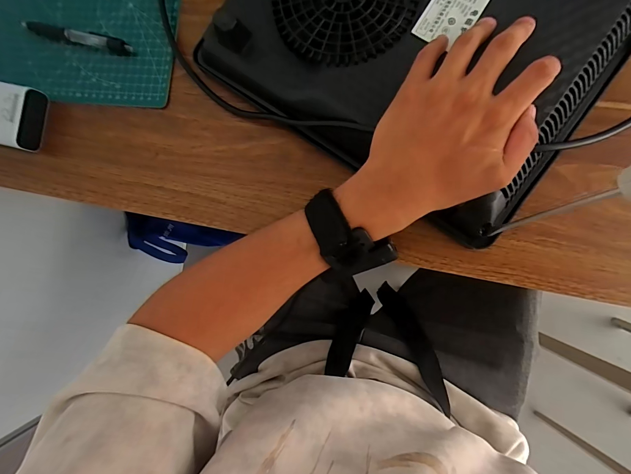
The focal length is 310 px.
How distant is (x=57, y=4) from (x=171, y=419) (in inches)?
18.39

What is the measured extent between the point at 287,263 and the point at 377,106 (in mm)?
149

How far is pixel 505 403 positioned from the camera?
0.386 m

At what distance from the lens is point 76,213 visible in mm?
638

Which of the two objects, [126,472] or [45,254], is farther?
[45,254]

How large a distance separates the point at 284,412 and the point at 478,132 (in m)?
0.257

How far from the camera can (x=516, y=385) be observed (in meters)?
0.387

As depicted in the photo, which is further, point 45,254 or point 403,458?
point 45,254

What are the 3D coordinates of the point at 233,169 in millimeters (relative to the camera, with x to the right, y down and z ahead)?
(-85, -71, 318)

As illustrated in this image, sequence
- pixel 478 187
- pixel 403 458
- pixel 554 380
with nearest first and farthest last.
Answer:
pixel 478 187 < pixel 403 458 < pixel 554 380

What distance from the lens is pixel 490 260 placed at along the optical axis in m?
0.281

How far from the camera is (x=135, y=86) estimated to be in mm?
335

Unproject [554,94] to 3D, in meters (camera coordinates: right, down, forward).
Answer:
(0.183, -0.109, 0.233)

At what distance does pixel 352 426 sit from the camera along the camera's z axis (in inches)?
10.63

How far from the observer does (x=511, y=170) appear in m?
0.207

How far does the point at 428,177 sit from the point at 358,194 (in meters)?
0.050

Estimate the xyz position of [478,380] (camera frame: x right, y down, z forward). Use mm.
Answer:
(211, 185, 394)

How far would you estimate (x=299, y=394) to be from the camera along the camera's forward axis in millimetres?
277

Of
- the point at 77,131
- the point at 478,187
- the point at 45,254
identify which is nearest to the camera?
the point at 478,187

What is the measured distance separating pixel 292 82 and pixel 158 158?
0.165m

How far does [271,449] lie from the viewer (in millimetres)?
215

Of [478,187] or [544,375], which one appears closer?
[478,187]

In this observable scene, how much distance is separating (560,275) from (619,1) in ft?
0.715
